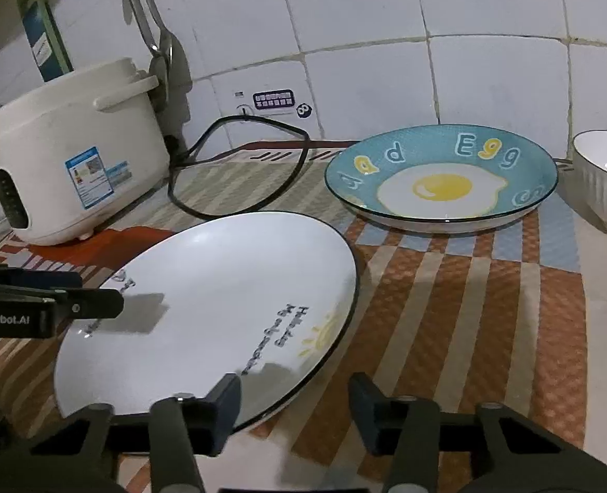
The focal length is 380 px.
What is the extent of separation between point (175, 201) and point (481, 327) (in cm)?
36.2

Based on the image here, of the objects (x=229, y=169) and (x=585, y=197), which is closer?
(x=585, y=197)

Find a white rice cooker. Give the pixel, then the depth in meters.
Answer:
[75, 168], 0.403 meters

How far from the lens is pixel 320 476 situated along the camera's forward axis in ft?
0.483

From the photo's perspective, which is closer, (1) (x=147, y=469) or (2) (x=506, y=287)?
(1) (x=147, y=469)

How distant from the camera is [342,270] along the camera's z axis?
22.1 cm

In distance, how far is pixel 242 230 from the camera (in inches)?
11.68

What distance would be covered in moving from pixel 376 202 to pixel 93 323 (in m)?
0.244

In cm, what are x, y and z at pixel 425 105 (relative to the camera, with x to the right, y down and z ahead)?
(13.6, -16.2, 40.4)

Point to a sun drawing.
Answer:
[318, 338]

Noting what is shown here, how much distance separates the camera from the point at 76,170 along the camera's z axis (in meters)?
0.404

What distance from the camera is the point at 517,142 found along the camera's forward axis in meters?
0.320

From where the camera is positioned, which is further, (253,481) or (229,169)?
(229,169)

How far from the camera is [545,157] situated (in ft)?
0.922

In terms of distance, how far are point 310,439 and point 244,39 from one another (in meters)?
0.469

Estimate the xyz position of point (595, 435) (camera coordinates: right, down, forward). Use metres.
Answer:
(0.132, 0.078, 0.121)

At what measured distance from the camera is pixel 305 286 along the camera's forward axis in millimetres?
244

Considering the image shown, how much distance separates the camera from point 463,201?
293 mm

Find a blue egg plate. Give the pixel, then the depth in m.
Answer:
(441, 179), 0.332 m

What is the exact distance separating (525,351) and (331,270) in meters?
0.123
